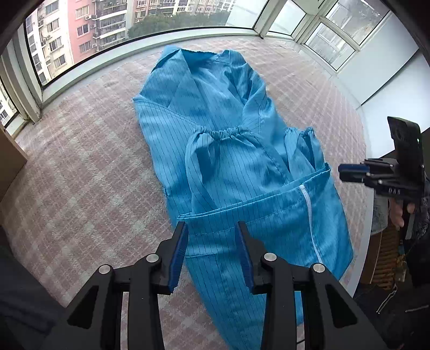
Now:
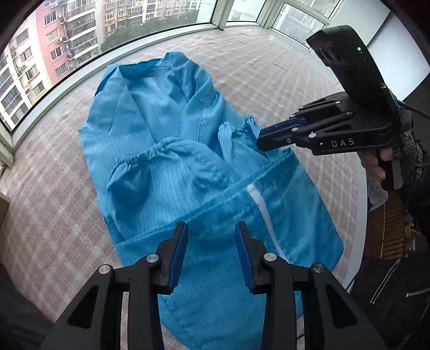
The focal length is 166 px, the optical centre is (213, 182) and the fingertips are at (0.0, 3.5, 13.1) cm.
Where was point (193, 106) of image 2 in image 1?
[252, 106]
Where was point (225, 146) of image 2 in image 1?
[291, 148]
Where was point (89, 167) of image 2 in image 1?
[148, 136]
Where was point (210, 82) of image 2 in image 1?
[264, 88]
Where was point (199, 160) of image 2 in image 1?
[267, 153]
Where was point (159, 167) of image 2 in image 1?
[229, 150]
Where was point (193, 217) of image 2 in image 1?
[267, 198]
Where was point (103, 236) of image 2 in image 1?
[150, 211]
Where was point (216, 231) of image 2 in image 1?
[281, 215]
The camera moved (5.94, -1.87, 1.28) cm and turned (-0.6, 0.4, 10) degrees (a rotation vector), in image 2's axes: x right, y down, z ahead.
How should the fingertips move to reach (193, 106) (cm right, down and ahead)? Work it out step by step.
Same point in image 1: (252, 106)
Lens distortion: too large to triangulate
Estimated depth ≈ 20.8 cm
Right of the camera ≈ -2.6 cm
Down from the camera ≈ -10.3 cm
From the fingertips = (right, down, depth) − fingertips = (-2.6, -10.3, 20.8) − (0.0, 3.5, 13.1) = (-2.6, -13.8, 7.7) cm
Would the fingertips close on that exact spot? no
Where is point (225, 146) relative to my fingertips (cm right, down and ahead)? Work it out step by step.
Same point in image 1: (291, 148)
Lens distortion: too large to triangulate
Estimated depth ≈ 17.6 cm
Right of the camera ≈ 1.4 cm
Down from the camera ≈ -3.9 cm
From the fingertips = (right, down, depth) − fingertips = (1.4, -3.9, 17.6) − (0.0, 3.5, 13.1) = (1.4, -7.4, 4.5) cm
Would the fingertips close on that exact spot? no
